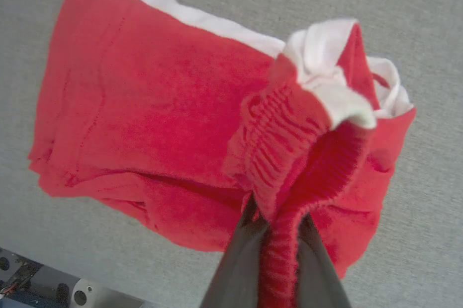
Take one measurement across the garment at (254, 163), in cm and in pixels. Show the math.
Physical span ≈ 22.6 cm
Endpoints: (40, 91), (381, 206)
Span in pixels = √((381 - 40)² + (206 - 91)²) = 360 px
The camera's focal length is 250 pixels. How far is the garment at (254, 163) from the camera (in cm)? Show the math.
Depth = focal length · physical span / span in pixels = 250 · 22.6 / 360 = 15.7 cm
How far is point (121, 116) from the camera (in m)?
0.149
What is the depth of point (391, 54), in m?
0.151
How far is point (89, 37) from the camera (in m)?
0.140
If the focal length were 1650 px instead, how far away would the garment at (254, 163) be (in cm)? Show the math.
Depth = focal length · physical span / span in pixels = 1650 · 22.6 / 360 = 103.6 cm
